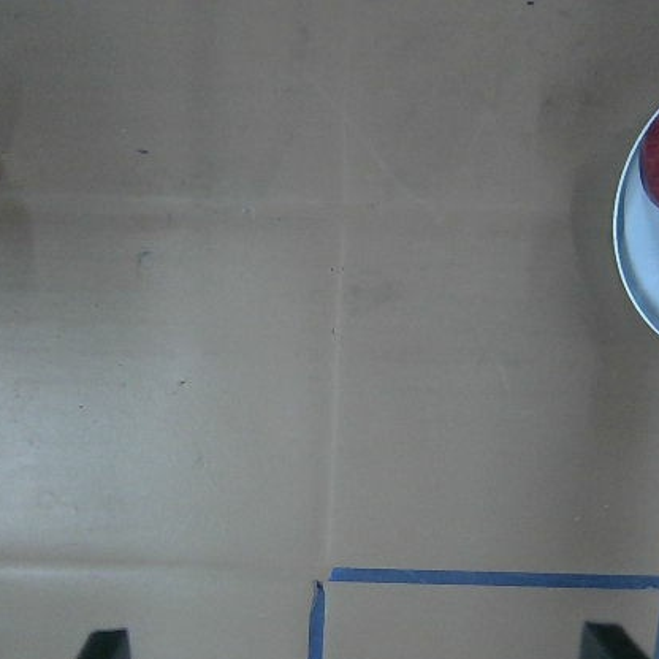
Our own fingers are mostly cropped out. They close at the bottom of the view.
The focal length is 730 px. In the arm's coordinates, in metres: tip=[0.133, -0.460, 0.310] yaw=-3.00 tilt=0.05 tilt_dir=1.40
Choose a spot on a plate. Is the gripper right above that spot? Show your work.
Plate: pixel (658, 251)
Where the gripper would land: (324, 401)
Gap right in the picture: about 0.200 m
Gap up in the picture: about 0.092 m
Picture right, in the arm's axes = (cos(yaw), sin(yaw)) = (cos(-3.00), sin(-3.00)) = (-0.990, -0.141)
Picture up, in the arm's axes = (-sin(yaw), cos(yaw)) = (0.141, -0.990)
Move = gap right * picture right + gap up * picture up = 0.200 * (-0.990, -0.141) + 0.092 * (0.141, -0.990) = (-0.185, -0.119) m
Goal = tip + move = (0.133, -0.460) + (-0.185, -0.119) = (-0.052, -0.579) m
Distance to move = sqrt((-0.185)^2 + (-0.119)^2) = 0.220 m
Lined up (within 0.02 m)? 0.220 >= 0.02, so no
